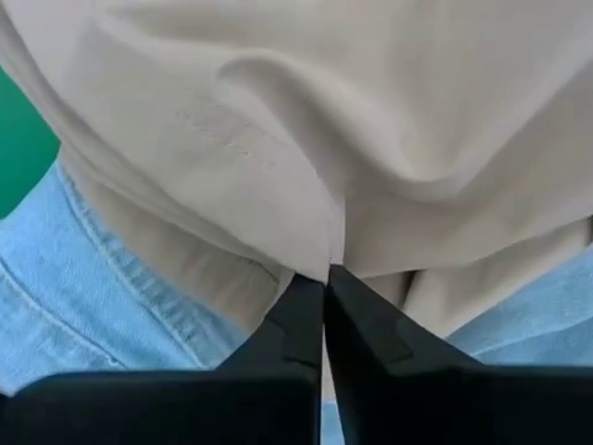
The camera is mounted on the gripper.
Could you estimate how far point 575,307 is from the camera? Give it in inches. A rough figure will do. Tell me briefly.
Point 575,307 sits 7 inches from the camera.
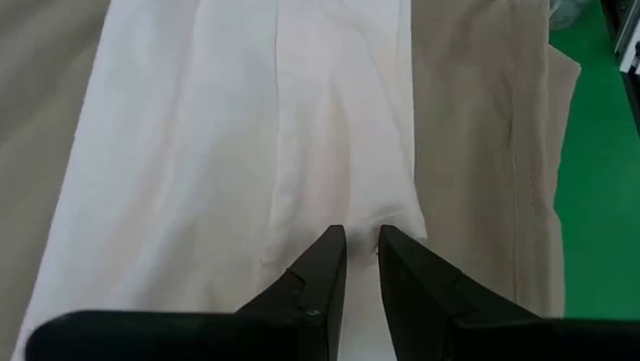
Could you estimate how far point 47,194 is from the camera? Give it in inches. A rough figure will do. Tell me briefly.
Point 47,194 sits 5 inches from the camera.
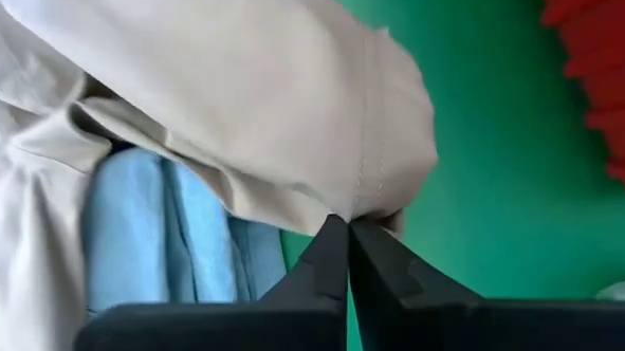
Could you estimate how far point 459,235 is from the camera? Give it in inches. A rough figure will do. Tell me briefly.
Point 459,235 sits 9 inches from the camera.
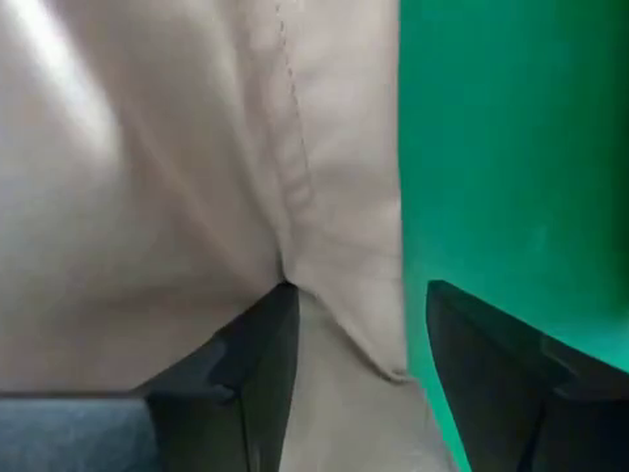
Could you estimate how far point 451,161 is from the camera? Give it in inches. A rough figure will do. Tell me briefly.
Point 451,161 sits 4 inches from the camera.
